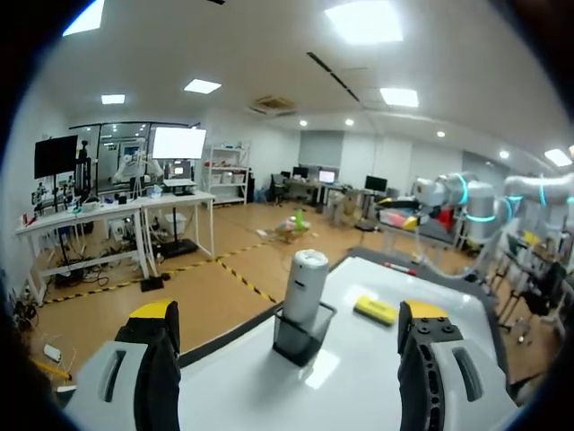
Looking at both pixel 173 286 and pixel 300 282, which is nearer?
pixel 300 282

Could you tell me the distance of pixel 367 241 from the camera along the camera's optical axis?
3221 mm

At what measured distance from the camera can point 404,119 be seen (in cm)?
304.4

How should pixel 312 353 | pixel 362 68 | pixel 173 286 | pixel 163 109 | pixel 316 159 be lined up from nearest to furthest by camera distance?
pixel 312 353, pixel 173 286, pixel 362 68, pixel 163 109, pixel 316 159

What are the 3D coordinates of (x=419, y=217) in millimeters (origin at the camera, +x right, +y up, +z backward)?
(334, 12, -417)

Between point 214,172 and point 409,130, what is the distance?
4.916 metres

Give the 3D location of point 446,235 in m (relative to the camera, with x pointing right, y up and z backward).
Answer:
(1.420, -0.123, -1.318)

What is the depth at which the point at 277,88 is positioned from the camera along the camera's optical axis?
2.905 metres

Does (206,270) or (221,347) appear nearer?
(221,347)

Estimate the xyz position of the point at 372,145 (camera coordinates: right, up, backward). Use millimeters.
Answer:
(2168, 2040, -4466)

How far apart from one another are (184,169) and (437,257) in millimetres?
2710

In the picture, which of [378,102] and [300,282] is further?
[378,102]

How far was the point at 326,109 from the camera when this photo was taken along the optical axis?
12.263ft

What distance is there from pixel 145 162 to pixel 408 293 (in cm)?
309.5

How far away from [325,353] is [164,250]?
2.276 m

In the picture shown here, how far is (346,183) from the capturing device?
5.050 meters

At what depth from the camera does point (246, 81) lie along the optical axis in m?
2.606

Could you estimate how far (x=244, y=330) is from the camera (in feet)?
1.067

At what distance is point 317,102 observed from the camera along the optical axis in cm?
342.9

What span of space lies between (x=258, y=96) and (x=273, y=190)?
8.906ft

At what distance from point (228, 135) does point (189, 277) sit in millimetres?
4004

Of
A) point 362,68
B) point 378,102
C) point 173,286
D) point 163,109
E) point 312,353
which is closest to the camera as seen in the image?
point 312,353

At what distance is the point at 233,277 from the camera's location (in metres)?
1.799
